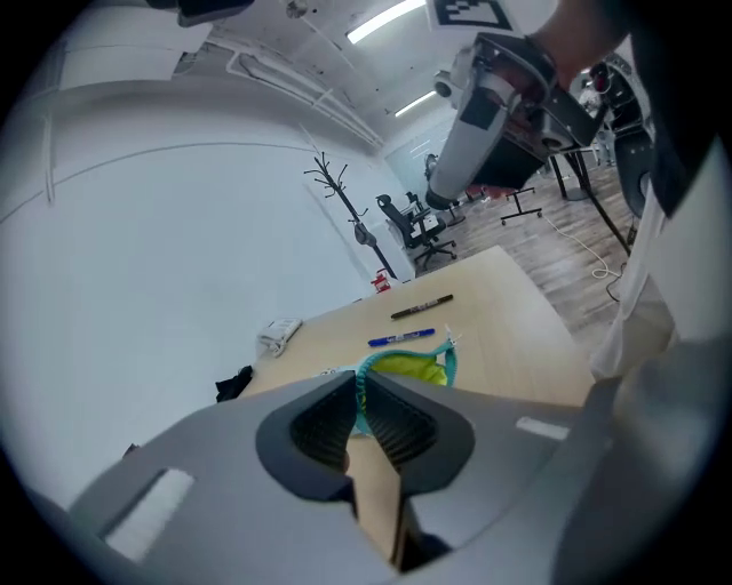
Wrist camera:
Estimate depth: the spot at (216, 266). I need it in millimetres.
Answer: 707 mm
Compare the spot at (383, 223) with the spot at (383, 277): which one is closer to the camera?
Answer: The spot at (383, 277)
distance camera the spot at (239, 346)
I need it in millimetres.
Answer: 686 mm
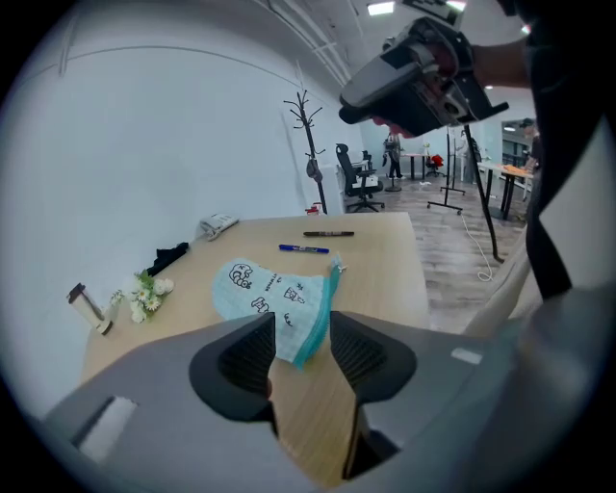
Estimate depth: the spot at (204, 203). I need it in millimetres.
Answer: 772 mm
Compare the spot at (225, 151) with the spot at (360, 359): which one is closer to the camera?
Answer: The spot at (360, 359)
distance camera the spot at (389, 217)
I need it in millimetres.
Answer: 394 mm
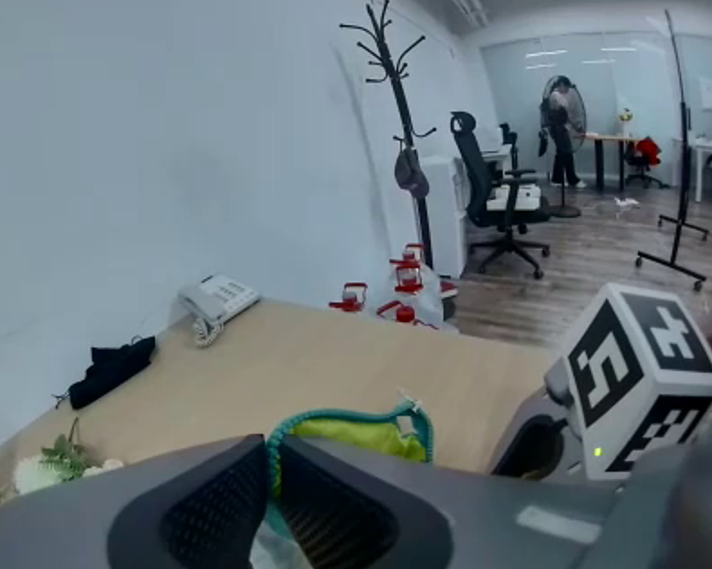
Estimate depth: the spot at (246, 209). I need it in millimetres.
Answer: 849 mm
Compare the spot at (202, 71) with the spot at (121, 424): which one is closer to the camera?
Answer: The spot at (121, 424)
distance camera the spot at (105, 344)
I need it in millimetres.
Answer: 492 mm
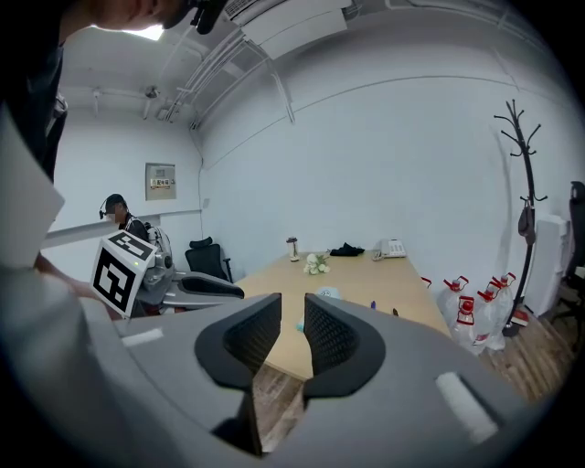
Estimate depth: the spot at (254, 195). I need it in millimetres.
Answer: 1512 mm
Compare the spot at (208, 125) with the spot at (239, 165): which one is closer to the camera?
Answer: The spot at (239, 165)
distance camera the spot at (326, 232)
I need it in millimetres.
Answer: 1177 mm
